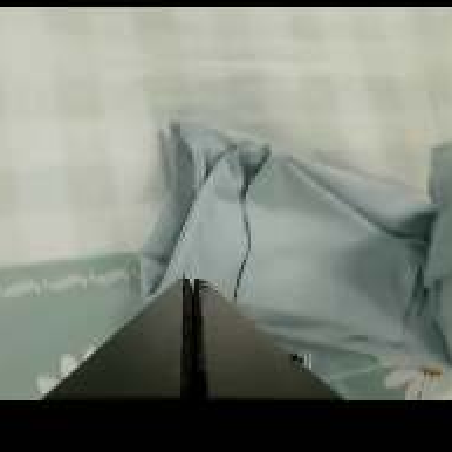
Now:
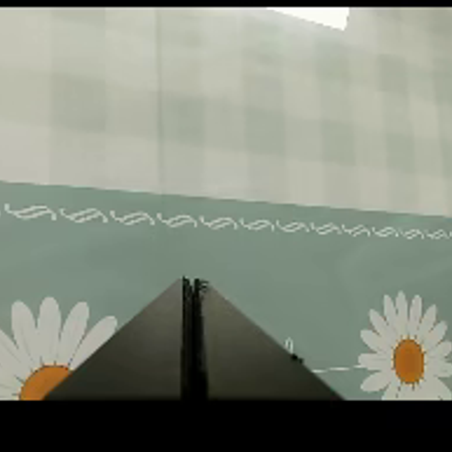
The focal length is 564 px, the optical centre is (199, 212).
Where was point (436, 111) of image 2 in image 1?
[434, 115]
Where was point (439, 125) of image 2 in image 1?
[438, 128]
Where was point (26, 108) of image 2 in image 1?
[51, 201]
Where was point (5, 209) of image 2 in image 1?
[46, 288]
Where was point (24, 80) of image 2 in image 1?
[46, 178]
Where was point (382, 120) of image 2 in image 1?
[378, 137]
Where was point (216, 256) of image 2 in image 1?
[231, 294]
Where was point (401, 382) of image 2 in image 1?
[424, 379]
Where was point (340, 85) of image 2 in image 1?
[332, 113]
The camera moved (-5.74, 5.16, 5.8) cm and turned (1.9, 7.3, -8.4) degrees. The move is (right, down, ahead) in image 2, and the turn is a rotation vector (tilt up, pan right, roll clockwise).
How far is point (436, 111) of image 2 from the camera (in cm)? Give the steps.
Same point in image 1: (434, 115)
Lens distortion: small
Corrected for the turn = (434, 115) rotated by (-1.9, -7.3, 8.4) degrees = (363, 166)
Disparity in x = 363 - 436 = -73 px
Pixels from centre = 363 - 199 = 164 px
Depth = (focal length * move right - pixels from centre * move ahead) / disparity = (564 * (-5.74) - 164 * 5.8) / (-73) = (-3237.36 - 951.2) / (-73) = -4188.56 / (-73) = 57.4 cm
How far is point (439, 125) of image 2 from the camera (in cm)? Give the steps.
Same point in image 1: (438, 128)
Lens distortion: small
Corrected for the turn = (438, 128) rotated by (-1.9, -7.3, 8.4) degrees = (364, 179)
Disparity in x = 364 - 439 = -75 px
Pixels from centre = 364 - 199 = 165 px
Depth = (focal length * move right - pixels from centre * move ahead) / disparity = (564 * (-5.74) - 165 * 5.8) / (-75) = (-3237.36 - 957) / (-75) = -4194.36 / (-75) = 55.9 cm
